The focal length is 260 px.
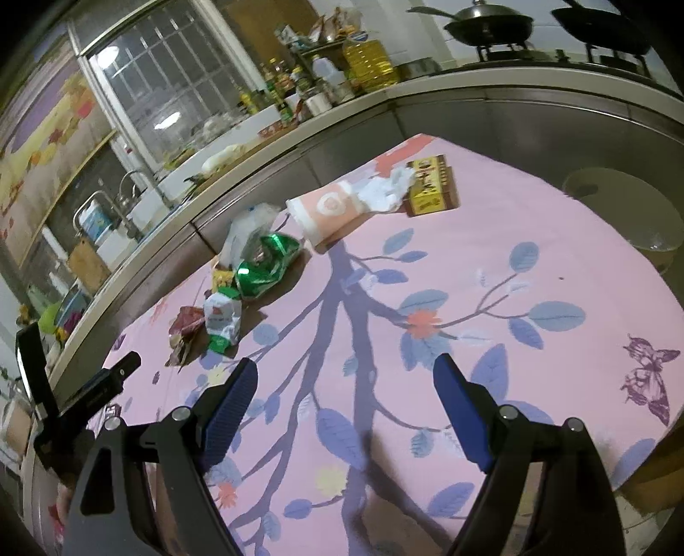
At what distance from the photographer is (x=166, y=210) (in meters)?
0.942

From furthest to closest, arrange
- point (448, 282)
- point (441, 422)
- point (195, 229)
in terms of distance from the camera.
point (195, 229) > point (448, 282) > point (441, 422)

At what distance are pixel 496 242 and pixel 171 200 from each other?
1.153 metres

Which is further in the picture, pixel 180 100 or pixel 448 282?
pixel 180 100

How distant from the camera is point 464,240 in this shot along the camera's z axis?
23.3cm

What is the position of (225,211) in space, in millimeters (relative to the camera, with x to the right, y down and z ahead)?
(-341, -231, 672)

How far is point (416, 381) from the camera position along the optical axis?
172mm

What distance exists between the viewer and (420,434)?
0.481ft

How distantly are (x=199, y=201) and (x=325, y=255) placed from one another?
0.527 metres

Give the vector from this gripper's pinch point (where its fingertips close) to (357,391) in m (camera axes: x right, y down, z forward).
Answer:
(0.009, 0.038, 0.057)

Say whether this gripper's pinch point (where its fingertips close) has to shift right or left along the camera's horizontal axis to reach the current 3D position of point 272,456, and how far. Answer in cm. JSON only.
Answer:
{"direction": "left", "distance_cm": 5.9}

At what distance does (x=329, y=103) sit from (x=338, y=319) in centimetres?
100.0

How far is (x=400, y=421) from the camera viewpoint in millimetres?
159

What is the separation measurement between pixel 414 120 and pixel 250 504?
970 mm

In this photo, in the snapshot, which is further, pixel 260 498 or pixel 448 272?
pixel 448 272

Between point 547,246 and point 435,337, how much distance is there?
0.135m

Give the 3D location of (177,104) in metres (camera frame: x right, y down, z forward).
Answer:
(-0.872, -0.978, 0.894)

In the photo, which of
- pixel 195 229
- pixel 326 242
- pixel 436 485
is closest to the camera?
pixel 436 485

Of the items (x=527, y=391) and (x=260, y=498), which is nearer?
(x=527, y=391)

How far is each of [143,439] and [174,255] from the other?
0.745 metres

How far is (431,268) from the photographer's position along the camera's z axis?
23.0 centimetres

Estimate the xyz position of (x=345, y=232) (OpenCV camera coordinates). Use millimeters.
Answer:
(2, -77, 335)

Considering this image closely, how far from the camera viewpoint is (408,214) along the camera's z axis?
0.959 ft

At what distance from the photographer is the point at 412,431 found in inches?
5.91

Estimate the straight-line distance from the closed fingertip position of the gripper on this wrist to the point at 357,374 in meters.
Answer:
0.073

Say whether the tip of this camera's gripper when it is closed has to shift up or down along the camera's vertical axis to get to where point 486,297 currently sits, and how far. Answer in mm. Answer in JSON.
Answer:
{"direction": "up", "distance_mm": 32}

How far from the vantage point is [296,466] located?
6.48 inches
